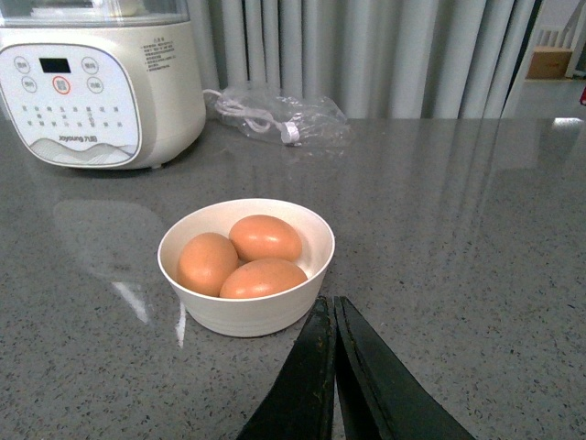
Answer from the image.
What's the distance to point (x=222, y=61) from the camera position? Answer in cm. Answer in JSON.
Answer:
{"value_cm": 63.6}
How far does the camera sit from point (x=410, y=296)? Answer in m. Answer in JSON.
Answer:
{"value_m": 0.268}
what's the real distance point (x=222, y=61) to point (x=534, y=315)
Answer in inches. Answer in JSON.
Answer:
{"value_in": 23.5}
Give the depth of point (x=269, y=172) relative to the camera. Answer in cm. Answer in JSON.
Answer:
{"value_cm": 46.2}
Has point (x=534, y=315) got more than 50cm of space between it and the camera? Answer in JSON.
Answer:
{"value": false}
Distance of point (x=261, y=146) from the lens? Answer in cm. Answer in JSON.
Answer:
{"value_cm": 54.8}
